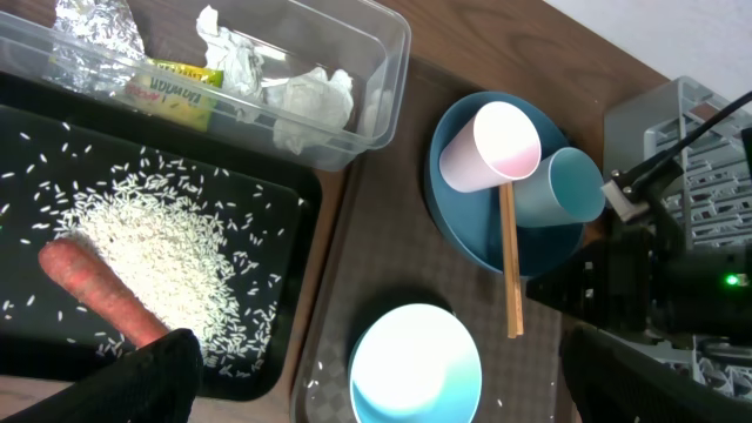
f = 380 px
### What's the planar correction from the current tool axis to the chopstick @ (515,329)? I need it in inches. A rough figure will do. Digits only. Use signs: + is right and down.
[5, 6]

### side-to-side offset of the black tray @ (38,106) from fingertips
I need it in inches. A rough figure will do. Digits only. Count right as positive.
-10

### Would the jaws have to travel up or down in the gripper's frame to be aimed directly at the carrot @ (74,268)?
down

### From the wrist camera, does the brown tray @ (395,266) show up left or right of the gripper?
right

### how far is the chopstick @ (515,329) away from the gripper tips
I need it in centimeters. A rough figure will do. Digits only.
27

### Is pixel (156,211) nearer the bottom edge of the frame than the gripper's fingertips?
no

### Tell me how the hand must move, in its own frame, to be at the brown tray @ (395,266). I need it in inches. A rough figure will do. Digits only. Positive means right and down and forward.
[1, 6, 10]

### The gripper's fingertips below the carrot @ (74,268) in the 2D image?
yes

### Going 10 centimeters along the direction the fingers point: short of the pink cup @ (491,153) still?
yes

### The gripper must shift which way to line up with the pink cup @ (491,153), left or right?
right

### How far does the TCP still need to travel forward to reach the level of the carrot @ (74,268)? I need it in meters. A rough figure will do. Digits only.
0.15

